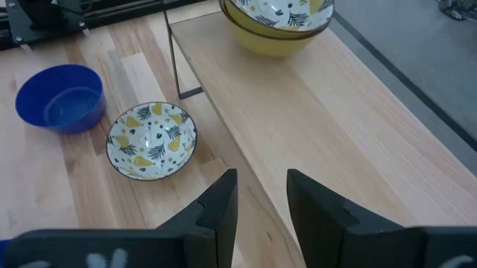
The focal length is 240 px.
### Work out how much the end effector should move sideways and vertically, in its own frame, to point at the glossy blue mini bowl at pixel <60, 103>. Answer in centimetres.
It's 31.2 cm to the left and 3.6 cm down in the gripper's frame.

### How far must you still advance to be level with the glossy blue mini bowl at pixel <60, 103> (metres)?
Roughly 0.299 m.

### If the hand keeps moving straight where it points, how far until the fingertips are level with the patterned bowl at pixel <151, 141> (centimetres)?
25.0 cm.

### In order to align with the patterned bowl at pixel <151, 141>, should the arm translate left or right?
left

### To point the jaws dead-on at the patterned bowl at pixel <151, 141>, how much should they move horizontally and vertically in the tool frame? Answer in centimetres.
In the tool frame, pointing the fingers straight at the patterned bowl at pixel <151, 141> calls for a shift of 14.7 cm to the left and 8.4 cm down.

